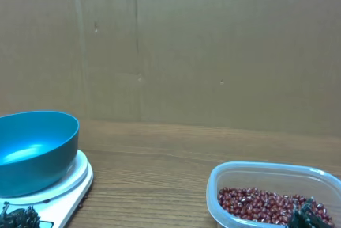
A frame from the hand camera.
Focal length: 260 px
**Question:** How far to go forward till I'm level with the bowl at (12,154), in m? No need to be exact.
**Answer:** about 0.29 m

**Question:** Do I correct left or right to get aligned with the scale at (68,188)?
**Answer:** left

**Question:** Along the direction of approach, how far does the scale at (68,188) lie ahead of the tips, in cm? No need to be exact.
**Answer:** about 22 cm

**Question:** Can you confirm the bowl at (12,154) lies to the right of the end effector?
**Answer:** no

